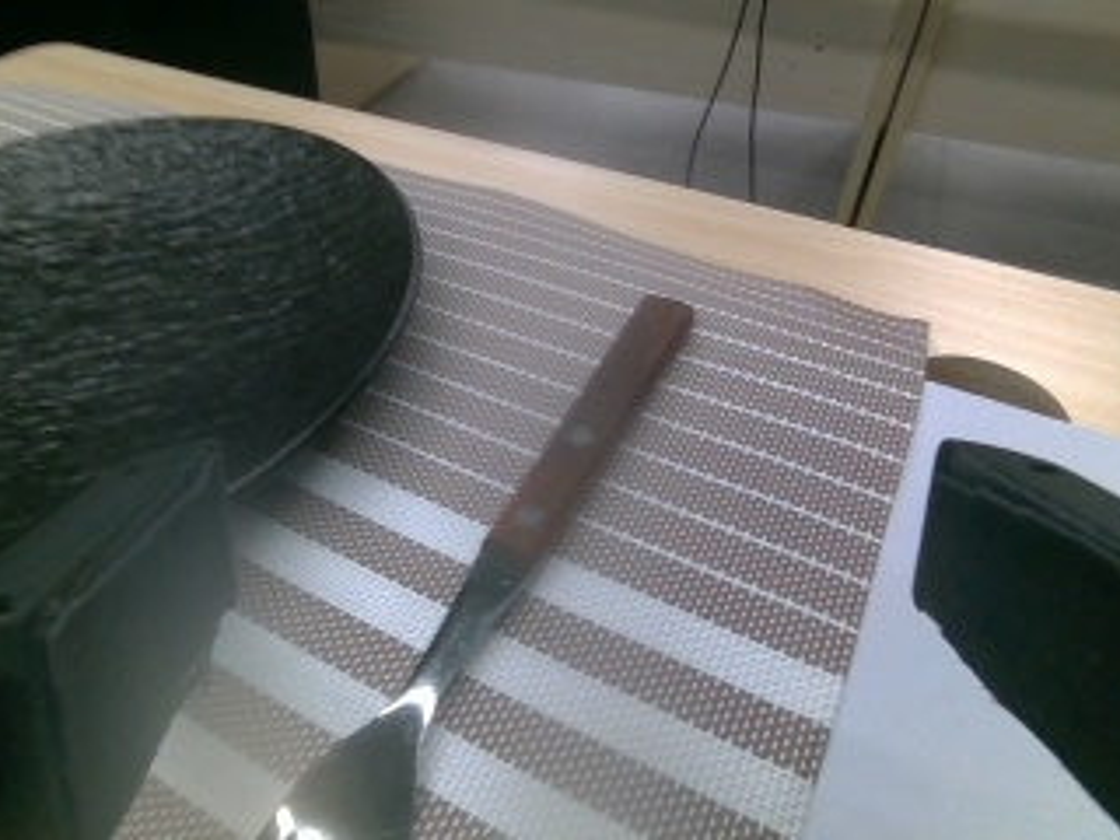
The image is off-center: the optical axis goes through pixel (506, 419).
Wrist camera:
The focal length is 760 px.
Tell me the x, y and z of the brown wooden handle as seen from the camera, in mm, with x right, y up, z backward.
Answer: [8, -21, -175]
